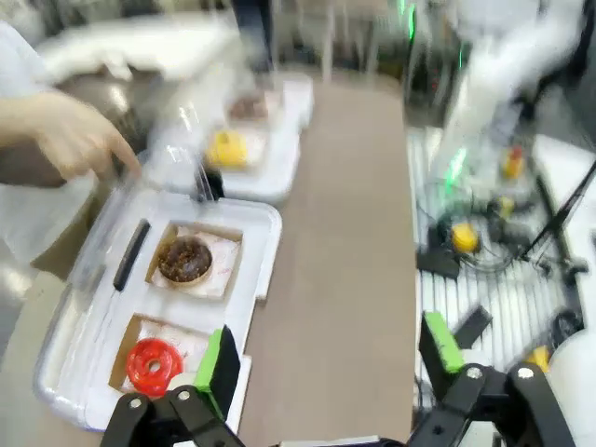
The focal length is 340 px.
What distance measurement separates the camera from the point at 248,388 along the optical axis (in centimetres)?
45.5

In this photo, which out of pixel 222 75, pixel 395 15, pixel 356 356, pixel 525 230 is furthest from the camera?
pixel 395 15

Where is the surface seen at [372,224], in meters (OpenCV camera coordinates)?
(0.145, -0.006, 0.633)

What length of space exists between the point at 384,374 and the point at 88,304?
1.373 feet

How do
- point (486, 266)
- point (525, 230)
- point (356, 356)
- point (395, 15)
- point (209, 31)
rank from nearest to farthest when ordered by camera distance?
point (356, 356), point (486, 266), point (525, 230), point (209, 31), point (395, 15)

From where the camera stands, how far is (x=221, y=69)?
0.621 meters

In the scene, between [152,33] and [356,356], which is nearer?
[356,356]

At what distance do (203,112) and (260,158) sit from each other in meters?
0.191

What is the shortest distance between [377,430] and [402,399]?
6.1cm

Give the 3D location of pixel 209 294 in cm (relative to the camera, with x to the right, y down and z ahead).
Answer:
(-14.3, 10.9, 53.4)

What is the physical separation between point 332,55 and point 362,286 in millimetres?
2114

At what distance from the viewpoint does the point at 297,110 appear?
0.820 m

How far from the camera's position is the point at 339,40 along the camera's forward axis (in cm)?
213.5

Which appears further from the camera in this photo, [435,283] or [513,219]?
[513,219]

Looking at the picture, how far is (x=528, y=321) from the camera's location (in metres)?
0.653

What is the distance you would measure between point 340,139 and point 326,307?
0.424 meters

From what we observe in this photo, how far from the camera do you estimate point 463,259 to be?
28.80 inches

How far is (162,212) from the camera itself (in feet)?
2.063

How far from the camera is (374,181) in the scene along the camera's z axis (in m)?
0.702

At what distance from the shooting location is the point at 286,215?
0.640 m

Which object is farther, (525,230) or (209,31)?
(209,31)

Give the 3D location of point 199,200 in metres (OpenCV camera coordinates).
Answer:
(-0.179, -0.050, 0.606)

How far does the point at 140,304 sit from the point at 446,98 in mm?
2456
